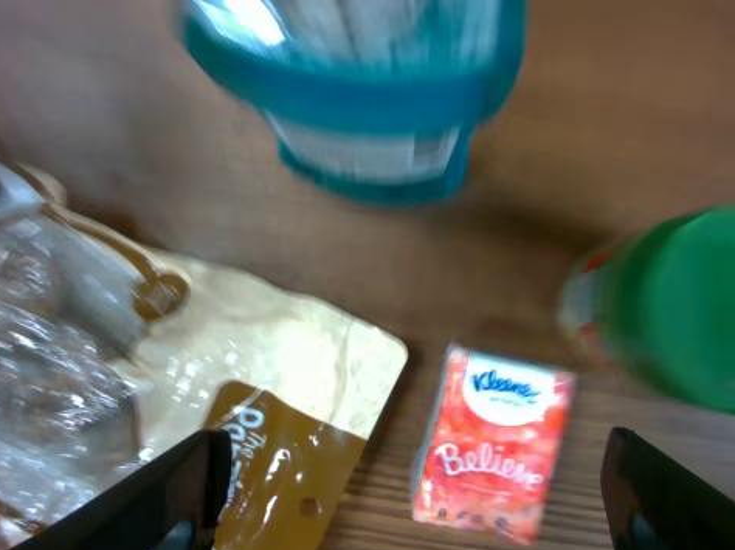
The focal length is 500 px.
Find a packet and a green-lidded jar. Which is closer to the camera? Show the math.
Packet: pixel (501, 408), depth: about 20.4 cm
Green-lidded jar: pixel (712, 307), depth: about 15.2 cm
Depths: 15.2 < 20.4
Answer: green-lidded jar
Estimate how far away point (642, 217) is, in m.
0.238
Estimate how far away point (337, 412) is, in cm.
21.0
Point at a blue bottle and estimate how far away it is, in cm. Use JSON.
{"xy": [374, 78], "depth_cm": 10.3}
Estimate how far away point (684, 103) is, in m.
0.241
